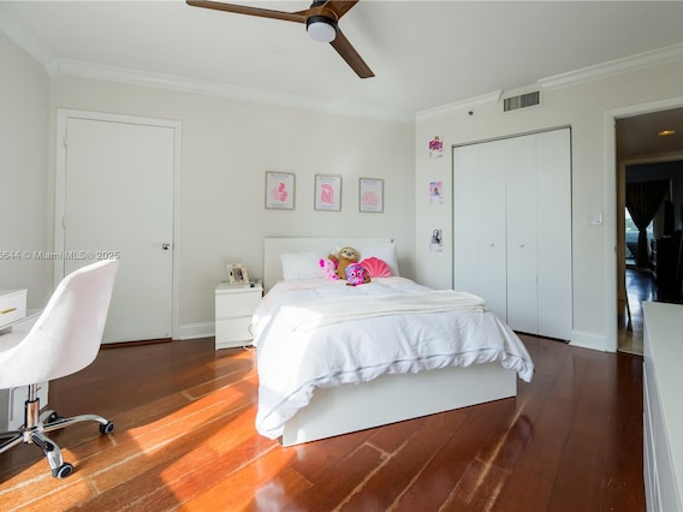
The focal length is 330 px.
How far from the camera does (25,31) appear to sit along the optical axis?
101 inches

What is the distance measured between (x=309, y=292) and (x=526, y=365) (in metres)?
1.53

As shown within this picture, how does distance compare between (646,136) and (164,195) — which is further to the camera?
(646,136)

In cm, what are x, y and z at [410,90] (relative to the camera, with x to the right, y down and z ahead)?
(75, -177, 353)

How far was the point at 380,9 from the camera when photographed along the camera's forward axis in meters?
2.25

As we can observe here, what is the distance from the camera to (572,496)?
1278mm

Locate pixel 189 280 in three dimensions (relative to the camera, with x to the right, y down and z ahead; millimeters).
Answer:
(-1514, 247, 3359)

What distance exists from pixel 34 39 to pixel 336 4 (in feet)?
8.24

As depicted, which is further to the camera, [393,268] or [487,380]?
[393,268]

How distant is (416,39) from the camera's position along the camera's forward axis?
8.52 ft

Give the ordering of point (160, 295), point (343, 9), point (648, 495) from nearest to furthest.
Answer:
point (648, 495), point (343, 9), point (160, 295)

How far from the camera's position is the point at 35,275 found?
2.83 metres

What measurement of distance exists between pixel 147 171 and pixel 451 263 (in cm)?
340

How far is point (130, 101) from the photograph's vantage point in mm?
3185

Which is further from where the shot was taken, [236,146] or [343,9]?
[236,146]

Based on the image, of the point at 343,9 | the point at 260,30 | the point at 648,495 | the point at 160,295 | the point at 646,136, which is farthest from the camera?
the point at 646,136

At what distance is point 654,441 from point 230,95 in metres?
3.90

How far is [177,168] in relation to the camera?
3.31 meters

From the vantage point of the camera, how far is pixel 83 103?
3063 millimetres

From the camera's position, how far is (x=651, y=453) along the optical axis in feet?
3.20

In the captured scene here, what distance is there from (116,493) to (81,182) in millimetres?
2780

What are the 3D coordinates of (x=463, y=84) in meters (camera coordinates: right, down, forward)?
(1.26, -1.76, 3.37)

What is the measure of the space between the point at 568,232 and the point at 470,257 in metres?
0.99
